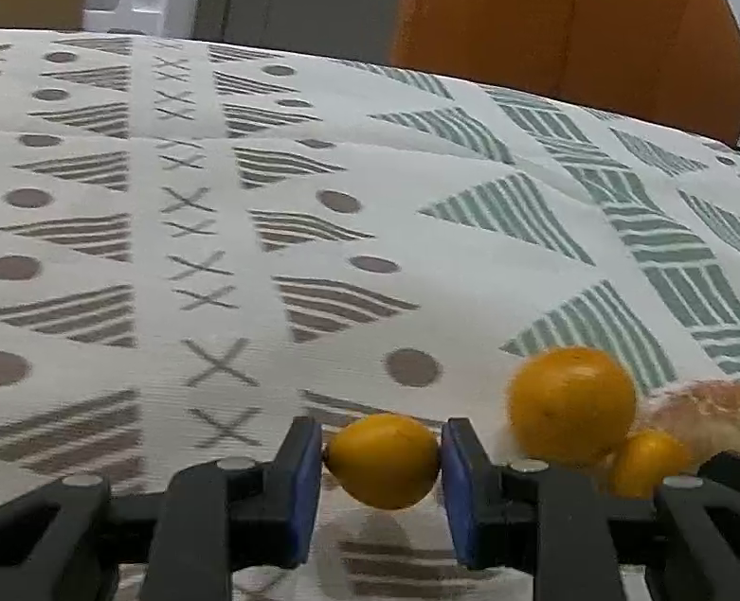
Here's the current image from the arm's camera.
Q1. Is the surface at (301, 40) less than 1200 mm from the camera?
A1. No

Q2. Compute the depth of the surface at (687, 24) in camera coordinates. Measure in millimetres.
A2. Roughly 722 mm

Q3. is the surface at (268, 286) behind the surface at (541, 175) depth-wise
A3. No

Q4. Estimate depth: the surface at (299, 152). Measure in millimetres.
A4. Roughly 308 mm

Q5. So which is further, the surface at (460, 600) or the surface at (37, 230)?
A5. The surface at (37, 230)

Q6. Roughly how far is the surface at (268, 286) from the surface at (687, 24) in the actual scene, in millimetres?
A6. Roughly 714 mm

